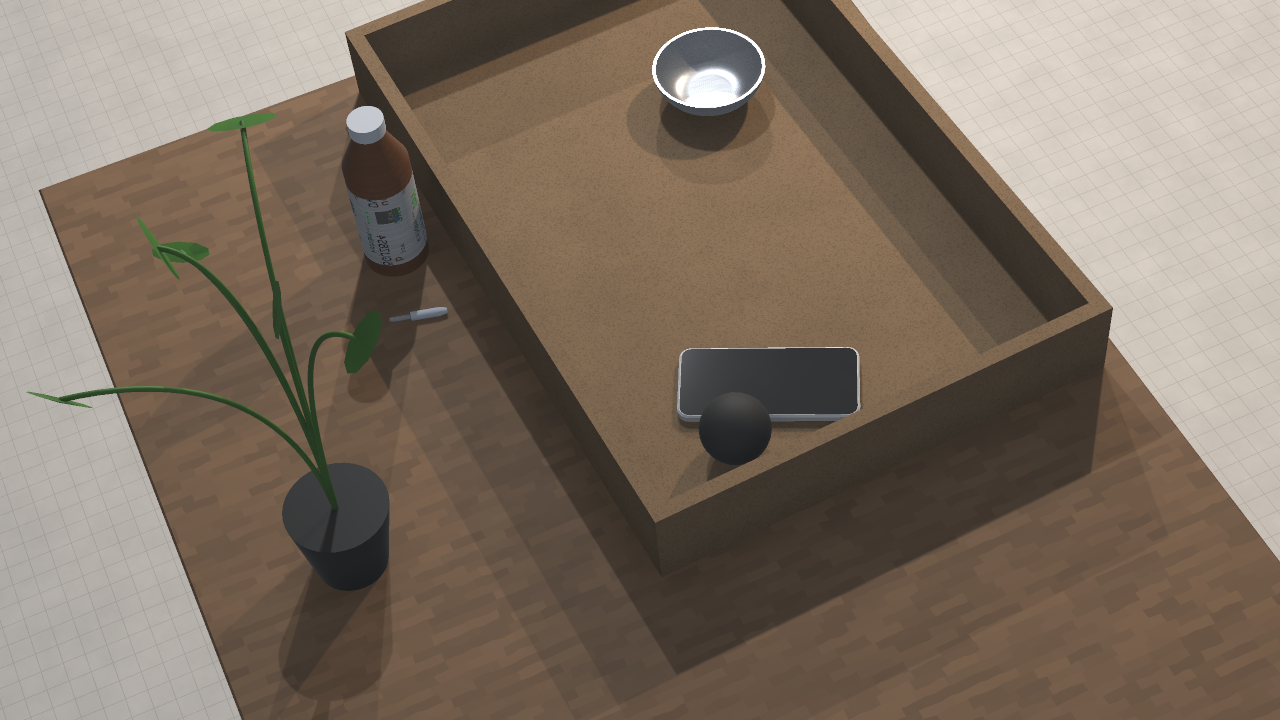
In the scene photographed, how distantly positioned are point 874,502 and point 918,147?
1.164ft

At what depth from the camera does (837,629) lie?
5.429ft

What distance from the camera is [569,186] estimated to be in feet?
6.371

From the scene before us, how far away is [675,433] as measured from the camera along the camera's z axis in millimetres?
1771

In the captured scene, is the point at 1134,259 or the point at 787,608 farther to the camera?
the point at 1134,259

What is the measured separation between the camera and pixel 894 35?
303.1cm

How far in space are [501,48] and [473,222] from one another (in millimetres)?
285

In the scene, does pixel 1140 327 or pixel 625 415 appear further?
pixel 1140 327

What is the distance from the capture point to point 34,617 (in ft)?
8.383

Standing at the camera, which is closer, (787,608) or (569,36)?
(787,608)

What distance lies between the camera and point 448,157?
1.973 metres

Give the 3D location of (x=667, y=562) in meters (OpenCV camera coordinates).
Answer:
(0.021, 0.153, 1.682)

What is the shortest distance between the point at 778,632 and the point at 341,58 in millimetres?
1636

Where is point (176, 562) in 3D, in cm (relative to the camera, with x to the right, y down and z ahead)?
(-53.8, 23.5, 258.8)

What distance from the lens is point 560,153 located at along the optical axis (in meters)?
1.967

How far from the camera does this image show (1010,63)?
9.787 feet

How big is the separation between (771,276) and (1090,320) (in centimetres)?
27.9
